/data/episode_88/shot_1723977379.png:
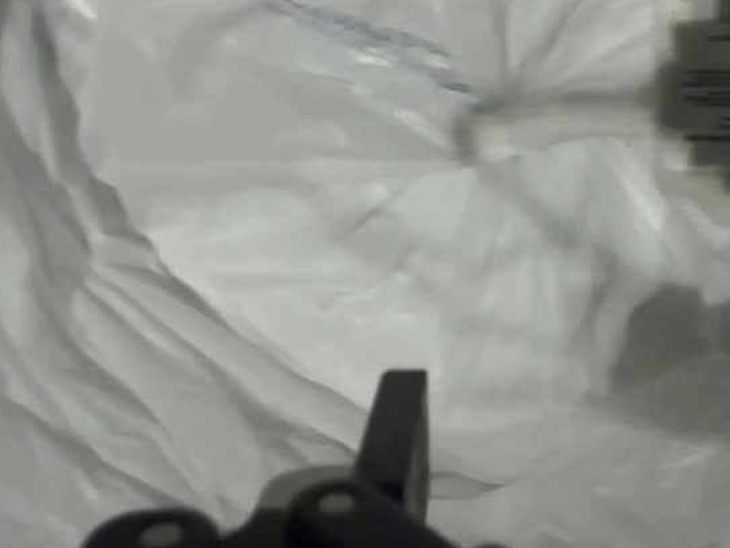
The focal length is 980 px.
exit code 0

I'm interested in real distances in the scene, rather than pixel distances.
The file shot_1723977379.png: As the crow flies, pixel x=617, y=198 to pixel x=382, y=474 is 16.3 cm.
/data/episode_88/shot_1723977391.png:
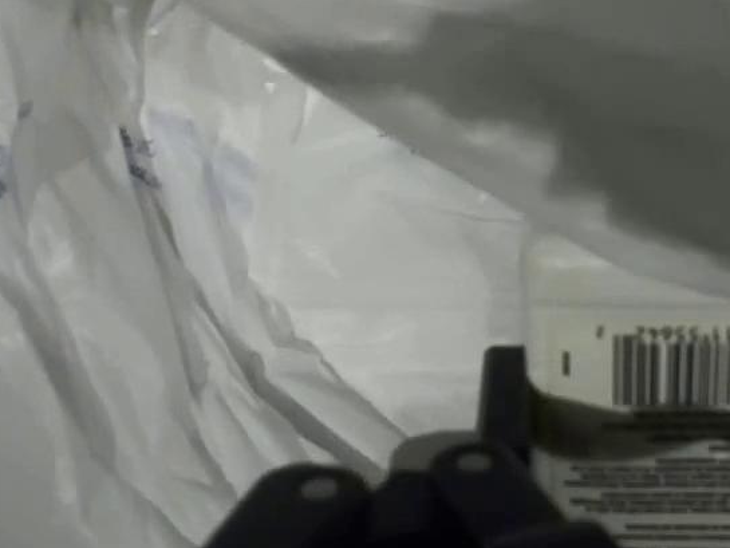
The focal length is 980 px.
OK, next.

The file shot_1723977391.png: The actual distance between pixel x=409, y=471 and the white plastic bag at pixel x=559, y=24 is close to 7.3 cm.
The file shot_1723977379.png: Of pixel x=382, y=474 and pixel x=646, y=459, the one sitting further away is pixel x=646, y=459.
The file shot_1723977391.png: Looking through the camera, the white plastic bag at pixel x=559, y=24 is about 15.2 cm away.
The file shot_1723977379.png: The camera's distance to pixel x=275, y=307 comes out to 31.8 cm.
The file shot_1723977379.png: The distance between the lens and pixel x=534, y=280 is 28.8 cm.
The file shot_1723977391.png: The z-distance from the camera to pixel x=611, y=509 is 15.0 cm.
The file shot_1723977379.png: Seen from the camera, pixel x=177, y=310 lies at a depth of 32.7 cm.
